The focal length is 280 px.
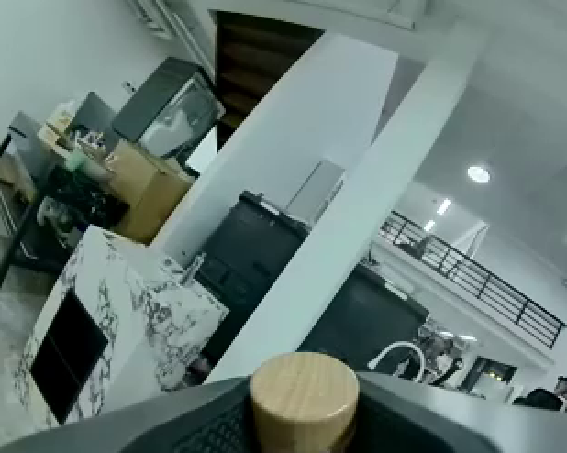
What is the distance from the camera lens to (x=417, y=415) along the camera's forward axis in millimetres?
59

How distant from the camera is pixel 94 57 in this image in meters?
2.853

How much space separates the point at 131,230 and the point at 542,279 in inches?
276.73

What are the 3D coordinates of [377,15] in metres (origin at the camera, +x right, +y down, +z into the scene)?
(0.581, -1.358, 1.490)

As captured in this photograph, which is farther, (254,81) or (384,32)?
(254,81)

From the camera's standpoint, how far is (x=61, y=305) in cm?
81.7

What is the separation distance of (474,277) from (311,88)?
18.177ft

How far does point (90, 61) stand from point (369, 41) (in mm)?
3317

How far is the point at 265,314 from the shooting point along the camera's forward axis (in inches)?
42.74

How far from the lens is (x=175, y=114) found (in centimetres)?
219.5

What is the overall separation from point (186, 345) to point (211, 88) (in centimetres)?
222.5

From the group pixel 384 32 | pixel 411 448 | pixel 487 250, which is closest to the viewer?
pixel 411 448

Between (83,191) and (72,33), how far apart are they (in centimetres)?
286.8

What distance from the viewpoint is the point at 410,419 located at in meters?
0.058

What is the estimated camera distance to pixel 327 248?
43.73 inches

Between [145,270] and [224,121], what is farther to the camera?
[224,121]

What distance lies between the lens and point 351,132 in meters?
3.092

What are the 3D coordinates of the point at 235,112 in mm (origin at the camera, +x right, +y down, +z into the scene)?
(-585, -1396, 3262)

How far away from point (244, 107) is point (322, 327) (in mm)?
2659

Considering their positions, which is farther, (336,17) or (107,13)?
(107,13)

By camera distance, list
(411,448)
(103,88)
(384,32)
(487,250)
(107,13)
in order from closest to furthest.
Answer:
(411,448) < (384,32) < (107,13) < (103,88) < (487,250)

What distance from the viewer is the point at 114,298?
769 mm

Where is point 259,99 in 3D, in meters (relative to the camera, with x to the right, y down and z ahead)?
(-0.270, -1.422, 2.972)
